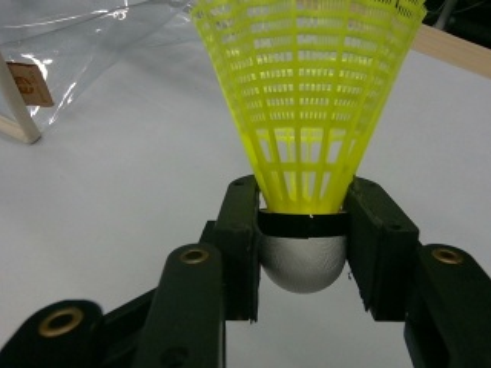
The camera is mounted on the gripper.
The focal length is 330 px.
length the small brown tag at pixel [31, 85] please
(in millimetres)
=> 30 millimeters.
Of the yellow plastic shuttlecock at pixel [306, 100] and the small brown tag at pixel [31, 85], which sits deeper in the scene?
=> The small brown tag.
